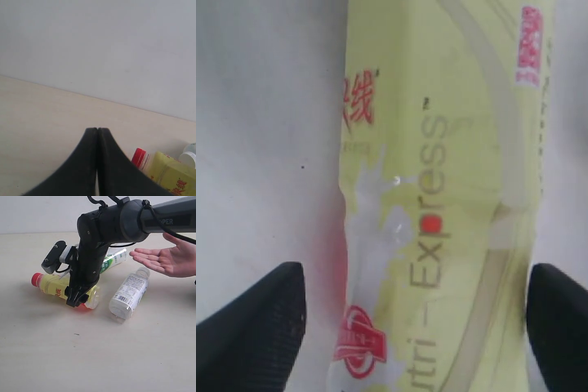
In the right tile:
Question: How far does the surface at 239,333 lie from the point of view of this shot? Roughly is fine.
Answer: About 8 cm.

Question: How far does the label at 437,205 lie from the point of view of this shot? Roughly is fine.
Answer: About 10 cm.

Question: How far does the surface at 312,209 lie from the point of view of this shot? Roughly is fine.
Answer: About 16 cm.

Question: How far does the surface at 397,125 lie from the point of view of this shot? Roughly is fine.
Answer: About 10 cm.

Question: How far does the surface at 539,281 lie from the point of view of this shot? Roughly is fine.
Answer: About 11 cm.

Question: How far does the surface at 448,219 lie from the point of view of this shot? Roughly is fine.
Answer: About 10 cm.

